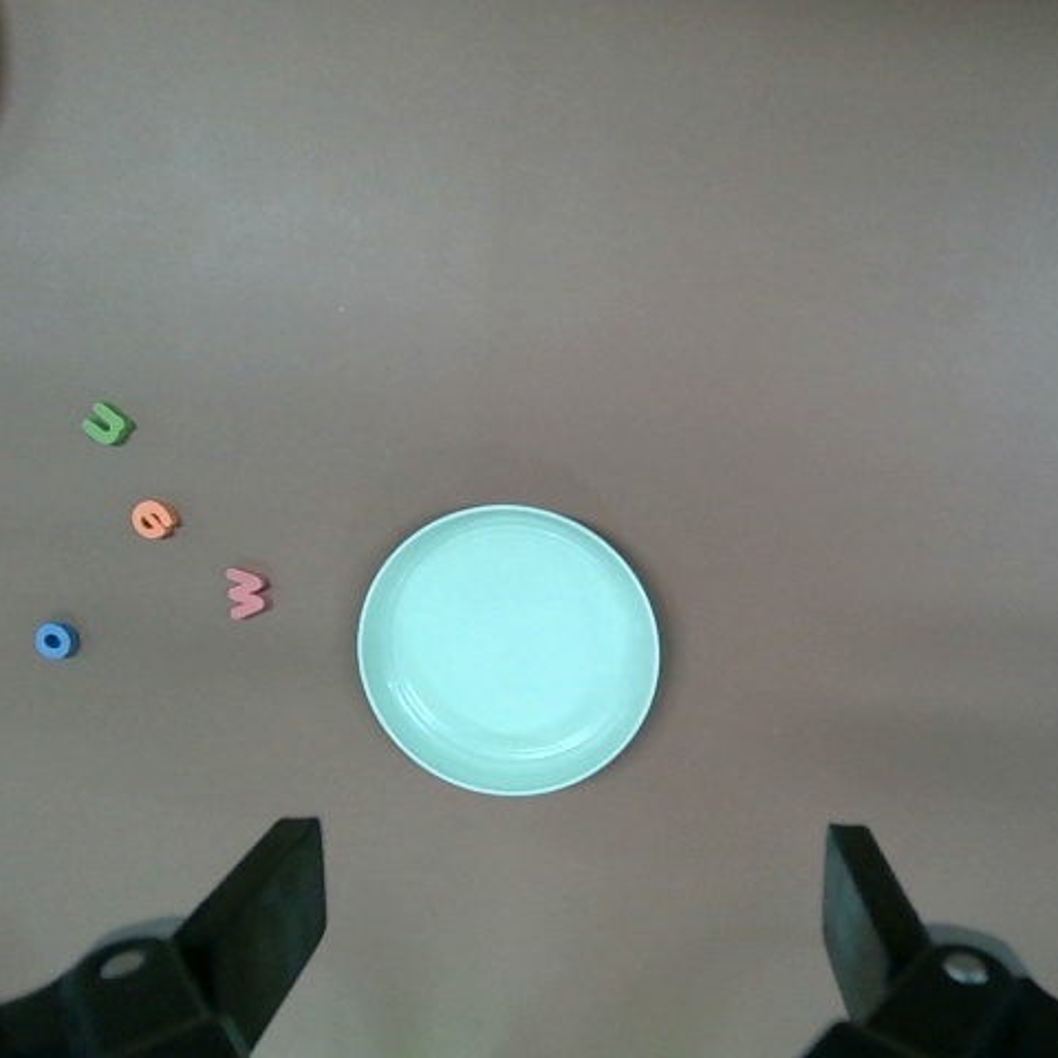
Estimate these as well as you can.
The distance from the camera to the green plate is 58 centimetres.
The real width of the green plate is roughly 20 centimetres.
